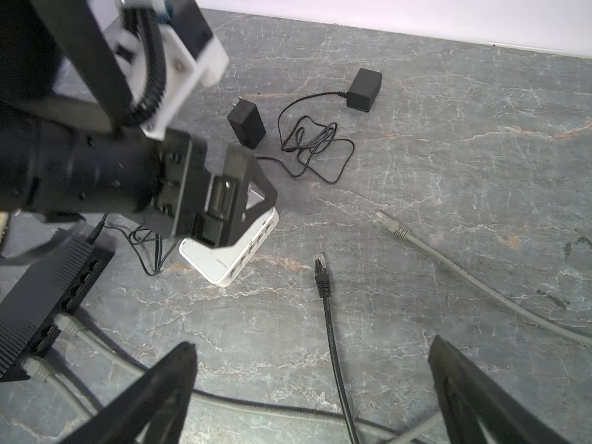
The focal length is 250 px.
Query: Estimate the true distance between the point at (521, 170) and the grey plug at (390, 225).
Result: about 17.6 cm
Query: How far back from the lens is the grey plug at (390, 225)?
Result: about 27.3 cm
Query: Depth to the black switch at (38, 303), please.
Result: about 29.8 cm
Query: What is the depth value of the point at (336, 263)?
Result: about 27.8 cm
Query: What's the distance to the point at (299, 299) from the camera position?
Result: about 27.1 cm
Query: Which has more distance from the camera: the point at (521, 170) or the point at (572, 259)?
Result: the point at (521, 170)
